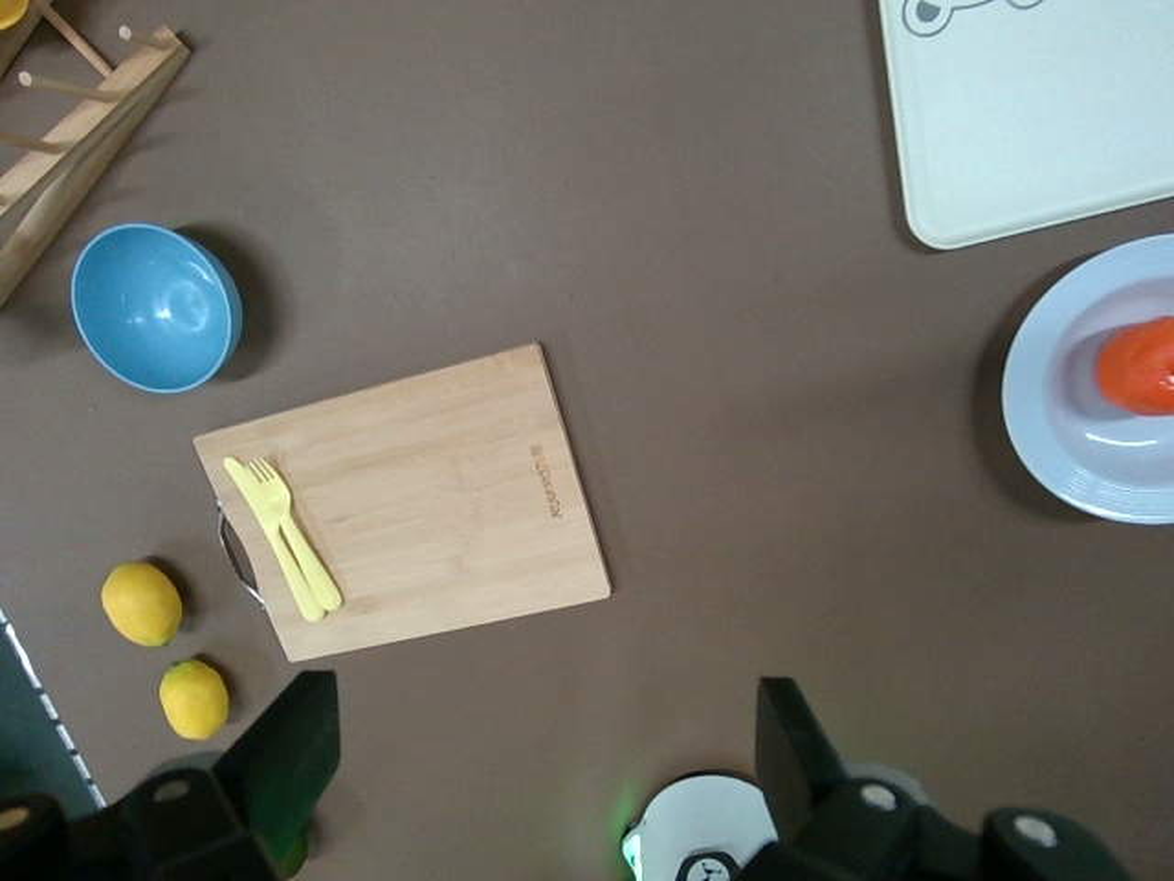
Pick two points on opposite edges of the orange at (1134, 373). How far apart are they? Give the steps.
True size ≈ 6.6 cm
Opposite edges: (1134, 325), (1134, 412)
Apparent size = 412 - 325 = 87 px
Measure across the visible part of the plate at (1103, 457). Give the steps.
True size ≈ 20.0 cm
Opposite edges: (1088, 261), (1088, 511)
Apparent size = 511 - 261 = 250 px
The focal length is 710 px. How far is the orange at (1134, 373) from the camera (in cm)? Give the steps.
Distance = focal length * true size / apparent size = 710 * 6.6 / 87 = 53.9 cm
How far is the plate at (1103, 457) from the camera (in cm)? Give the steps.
Distance = focal length * true size / apparent size = 710 * 20.0 / 250 = 56.8 cm
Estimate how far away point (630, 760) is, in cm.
71.3
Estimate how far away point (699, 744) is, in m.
0.702
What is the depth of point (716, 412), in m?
0.608
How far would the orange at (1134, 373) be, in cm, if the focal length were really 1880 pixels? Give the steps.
Distance = focal length * true size / apparent size = 1880 * 6.6 / 87 = 142.6 cm
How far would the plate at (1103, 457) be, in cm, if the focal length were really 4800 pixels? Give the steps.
Distance = focal length * true size / apparent size = 4800 * 20.0 / 250 = 384.0 cm
